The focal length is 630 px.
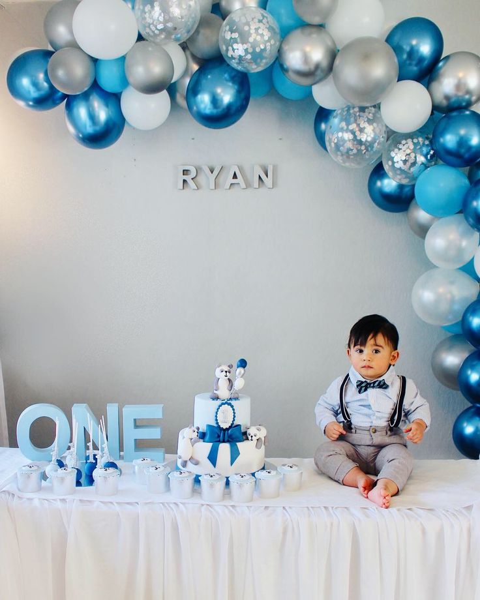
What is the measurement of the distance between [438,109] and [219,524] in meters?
1.47

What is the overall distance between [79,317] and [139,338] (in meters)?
0.27

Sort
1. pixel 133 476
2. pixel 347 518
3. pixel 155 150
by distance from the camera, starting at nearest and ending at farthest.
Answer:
pixel 347 518
pixel 133 476
pixel 155 150

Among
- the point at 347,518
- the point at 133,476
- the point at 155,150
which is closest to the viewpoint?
the point at 347,518

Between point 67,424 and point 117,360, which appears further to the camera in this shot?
point 117,360

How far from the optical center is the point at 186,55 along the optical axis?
7.20 feet

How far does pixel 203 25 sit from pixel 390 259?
43.5 inches

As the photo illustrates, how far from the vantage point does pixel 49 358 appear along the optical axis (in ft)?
8.58

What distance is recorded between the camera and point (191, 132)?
8.26ft

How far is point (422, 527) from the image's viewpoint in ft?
5.28

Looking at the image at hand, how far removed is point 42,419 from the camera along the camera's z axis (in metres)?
2.64

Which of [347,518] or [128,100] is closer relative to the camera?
[347,518]

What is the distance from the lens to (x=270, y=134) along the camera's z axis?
2496mm

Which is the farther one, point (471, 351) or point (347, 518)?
point (471, 351)

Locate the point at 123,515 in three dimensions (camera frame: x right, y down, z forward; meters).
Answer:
(-0.31, 0.57, 1.66)

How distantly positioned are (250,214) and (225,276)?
0.27 m

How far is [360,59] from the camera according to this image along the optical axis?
6.22 feet

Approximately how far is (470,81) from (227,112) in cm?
78

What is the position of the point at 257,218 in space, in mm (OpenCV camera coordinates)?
(69, -325, 2510)

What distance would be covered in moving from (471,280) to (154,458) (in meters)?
1.21

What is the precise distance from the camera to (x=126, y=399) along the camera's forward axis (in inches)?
102

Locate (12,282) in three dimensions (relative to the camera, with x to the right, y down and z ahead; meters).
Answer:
(-0.94, -0.07, 2.62)

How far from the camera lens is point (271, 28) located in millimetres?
1961
